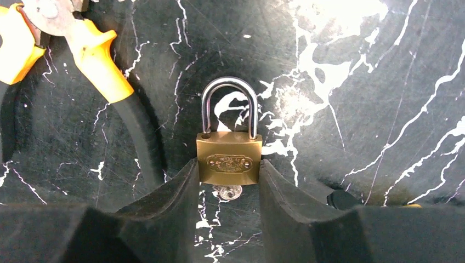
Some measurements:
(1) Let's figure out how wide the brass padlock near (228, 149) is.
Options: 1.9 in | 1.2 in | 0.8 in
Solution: 1.2 in
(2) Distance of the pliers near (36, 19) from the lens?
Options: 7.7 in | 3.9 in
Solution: 3.9 in
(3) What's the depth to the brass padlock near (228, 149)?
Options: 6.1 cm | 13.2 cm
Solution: 13.2 cm
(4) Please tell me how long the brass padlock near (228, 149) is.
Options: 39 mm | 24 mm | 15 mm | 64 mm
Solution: 64 mm
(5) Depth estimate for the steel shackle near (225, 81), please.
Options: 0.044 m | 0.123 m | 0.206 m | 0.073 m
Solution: 0.123 m
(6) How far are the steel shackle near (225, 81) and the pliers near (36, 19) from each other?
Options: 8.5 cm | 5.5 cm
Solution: 8.5 cm
